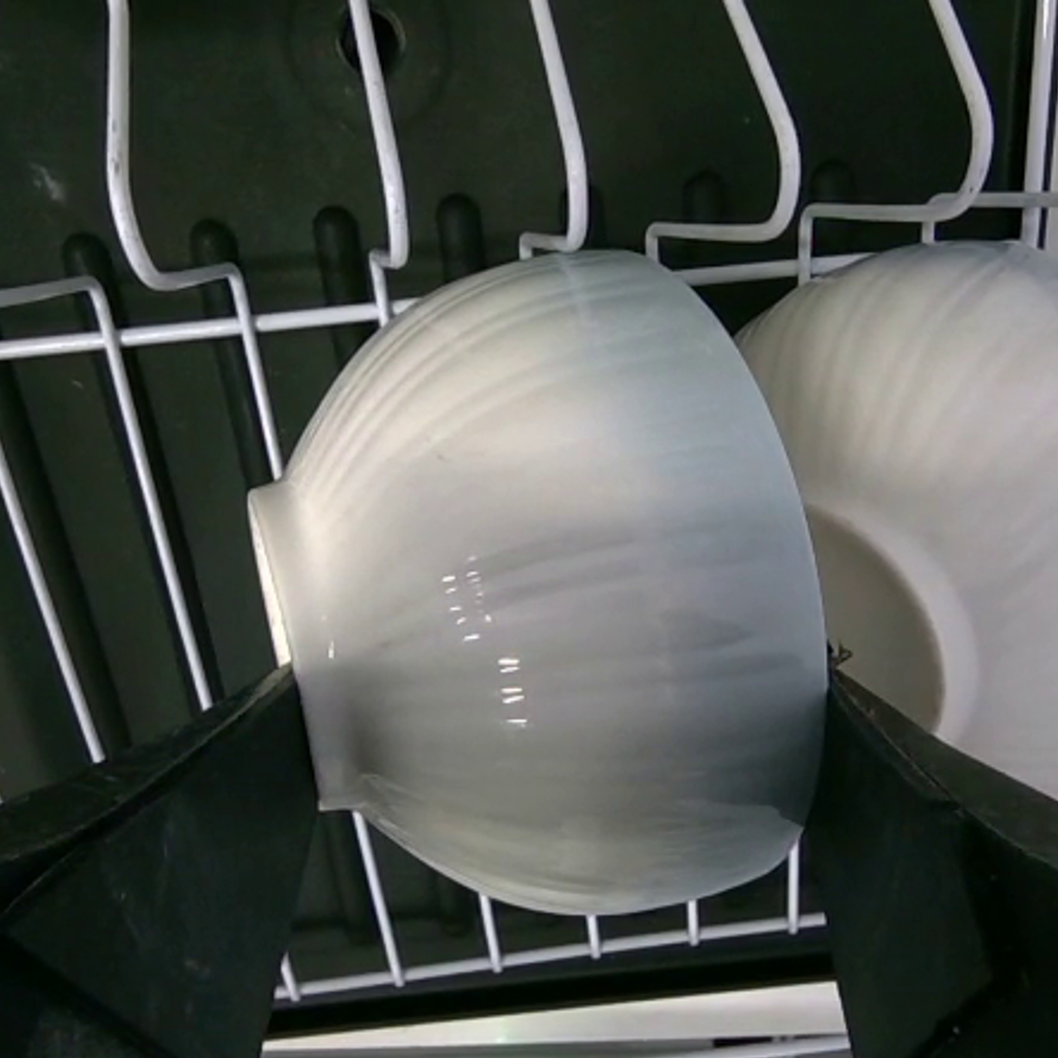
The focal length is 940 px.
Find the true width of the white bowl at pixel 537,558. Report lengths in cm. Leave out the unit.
7.2

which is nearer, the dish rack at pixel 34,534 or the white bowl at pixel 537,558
white bowl

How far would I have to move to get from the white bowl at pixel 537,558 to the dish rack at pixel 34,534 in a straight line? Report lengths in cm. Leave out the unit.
18.4

